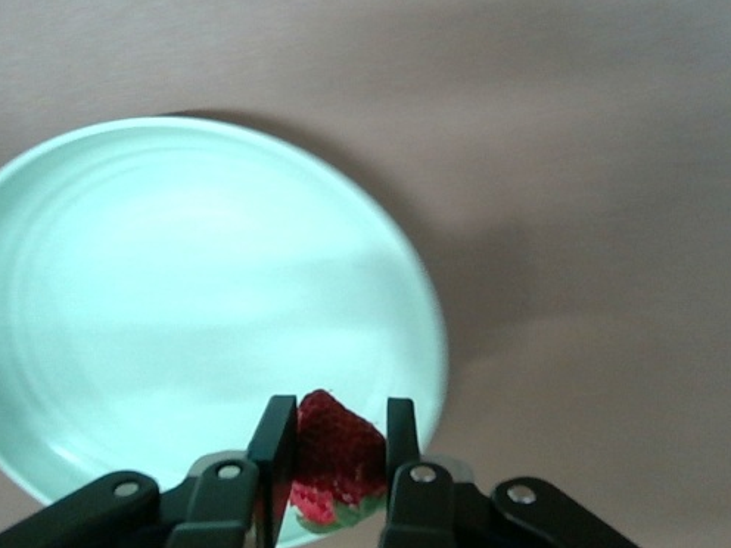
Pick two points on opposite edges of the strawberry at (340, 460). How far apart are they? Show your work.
Actual span ≈ 3.2 cm
Edges: (333, 531), (347, 407)
Span in the image = √((347 − 333)² + (531 − 407)²) = 125 px
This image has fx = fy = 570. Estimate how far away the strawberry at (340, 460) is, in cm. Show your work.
Distance = focal length × actual span ÷ span in the image = 570 × 3.2 ÷ 125 = 14.6 cm
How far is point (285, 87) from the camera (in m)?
0.21
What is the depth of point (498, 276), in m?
0.24
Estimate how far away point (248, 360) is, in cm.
24.6
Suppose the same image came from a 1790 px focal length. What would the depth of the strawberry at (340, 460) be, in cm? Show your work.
Distance = focal length × actual span ÷ span in the image = 1790 × 3.2 ÷ 125 = 45.8 cm
